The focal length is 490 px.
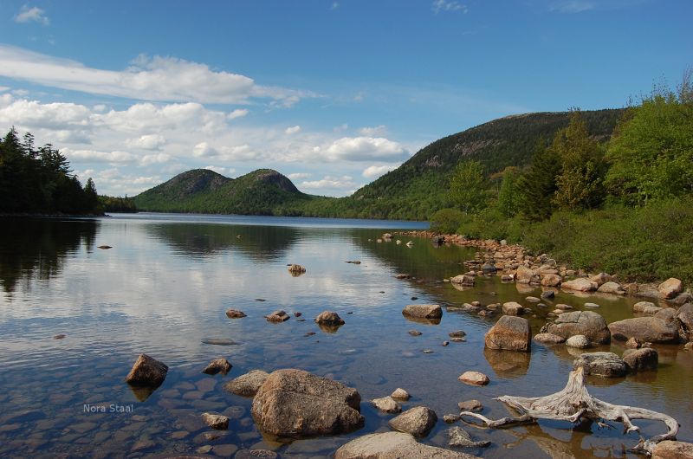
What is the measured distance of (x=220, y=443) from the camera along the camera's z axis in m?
9.04

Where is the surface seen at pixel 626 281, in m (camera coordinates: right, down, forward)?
(16.90, 3.11, 29.39)

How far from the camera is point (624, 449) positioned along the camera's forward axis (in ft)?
30.8

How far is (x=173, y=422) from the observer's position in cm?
994

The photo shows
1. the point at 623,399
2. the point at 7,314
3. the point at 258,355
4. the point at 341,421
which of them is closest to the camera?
the point at 341,421

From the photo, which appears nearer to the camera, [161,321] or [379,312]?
[161,321]

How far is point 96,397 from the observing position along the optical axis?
11.0 metres

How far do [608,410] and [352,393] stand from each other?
5375 mm

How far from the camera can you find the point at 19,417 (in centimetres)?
982

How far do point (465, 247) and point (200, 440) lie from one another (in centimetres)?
6236

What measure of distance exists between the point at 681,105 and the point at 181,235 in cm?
6479

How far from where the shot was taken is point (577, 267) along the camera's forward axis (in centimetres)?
3541

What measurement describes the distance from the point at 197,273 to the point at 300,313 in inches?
549

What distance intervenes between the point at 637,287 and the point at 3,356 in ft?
96.2

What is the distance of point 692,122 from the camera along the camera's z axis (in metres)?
41.1

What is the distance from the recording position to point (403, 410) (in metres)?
10.9

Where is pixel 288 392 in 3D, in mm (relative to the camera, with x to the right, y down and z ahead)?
(-1212, 3437, 10258)

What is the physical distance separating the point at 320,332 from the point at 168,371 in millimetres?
6056

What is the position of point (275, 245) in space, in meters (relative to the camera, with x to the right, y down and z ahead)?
(-8.95, 2.03, 61.75)

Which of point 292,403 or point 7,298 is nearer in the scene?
point 292,403

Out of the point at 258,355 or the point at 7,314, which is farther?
the point at 7,314

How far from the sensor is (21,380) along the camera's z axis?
11812 millimetres

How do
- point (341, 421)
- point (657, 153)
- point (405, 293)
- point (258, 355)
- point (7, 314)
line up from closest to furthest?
point (341, 421) < point (258, 355) < point (7, 314) < point (405, 293) < point (657, 153)
